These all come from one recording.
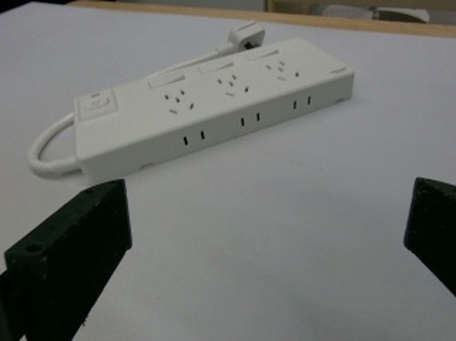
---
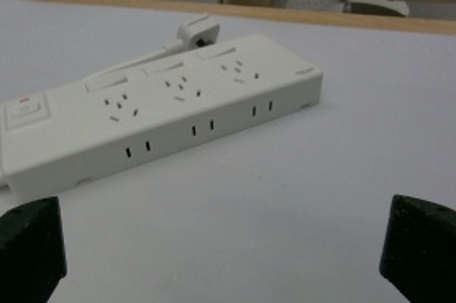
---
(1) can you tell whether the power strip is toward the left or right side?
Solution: left
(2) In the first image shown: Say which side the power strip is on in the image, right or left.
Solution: left
